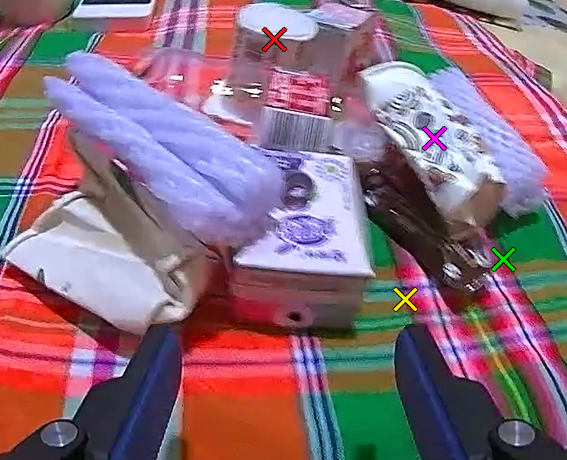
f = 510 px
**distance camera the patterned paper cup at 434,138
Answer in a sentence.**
I'd estimate 22.6 centimeters.

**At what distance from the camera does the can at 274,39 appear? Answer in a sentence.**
I'd say 26.0 centimeters.

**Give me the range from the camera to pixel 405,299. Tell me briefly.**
About 21.7 centimeters from the camera.

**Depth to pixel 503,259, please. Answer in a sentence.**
It's 24.3 centimeters away.

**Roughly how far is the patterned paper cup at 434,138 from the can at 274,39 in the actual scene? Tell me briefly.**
Close to 10.2 centimeters.

